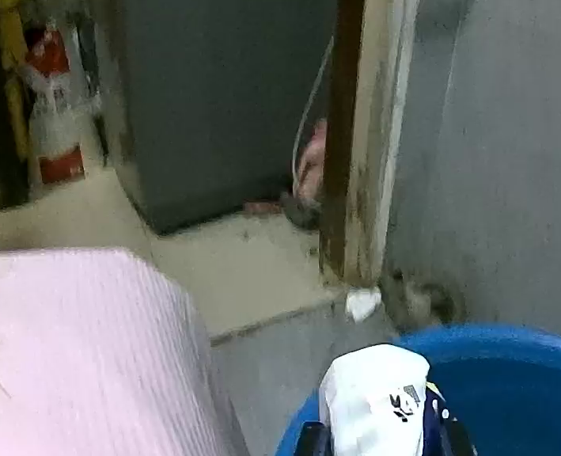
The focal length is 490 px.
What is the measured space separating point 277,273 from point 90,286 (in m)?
0.795

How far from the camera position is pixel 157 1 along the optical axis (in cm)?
87.2

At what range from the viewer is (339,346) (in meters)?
0.851

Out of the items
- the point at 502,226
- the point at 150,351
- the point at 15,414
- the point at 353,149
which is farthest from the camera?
the point at 353,149

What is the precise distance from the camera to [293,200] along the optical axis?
1197mm

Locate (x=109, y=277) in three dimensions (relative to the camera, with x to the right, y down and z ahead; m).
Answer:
(-0.097, 0.024, 0.261)

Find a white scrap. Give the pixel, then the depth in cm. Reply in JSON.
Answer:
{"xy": [361, 303], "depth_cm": 91.5}

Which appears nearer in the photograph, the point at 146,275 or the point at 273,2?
the point at 146,275

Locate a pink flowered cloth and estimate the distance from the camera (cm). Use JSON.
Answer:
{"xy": [20, 398], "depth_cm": 17.1}

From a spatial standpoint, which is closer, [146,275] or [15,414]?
[15,414]

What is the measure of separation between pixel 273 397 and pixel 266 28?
74.8cm

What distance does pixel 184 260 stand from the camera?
1.093 metres

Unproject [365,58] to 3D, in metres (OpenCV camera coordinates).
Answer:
(0.127, -0.277, 0.751)

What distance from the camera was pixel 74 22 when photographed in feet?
4.364

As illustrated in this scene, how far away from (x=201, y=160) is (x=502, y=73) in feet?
2.233

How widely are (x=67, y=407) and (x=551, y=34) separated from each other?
678 mm

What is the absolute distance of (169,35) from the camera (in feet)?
3.019

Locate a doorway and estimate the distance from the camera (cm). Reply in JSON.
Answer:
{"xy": [138, 18], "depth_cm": 87.3}

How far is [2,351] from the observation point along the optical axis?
0.625ft

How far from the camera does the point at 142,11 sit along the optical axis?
870 millimetres
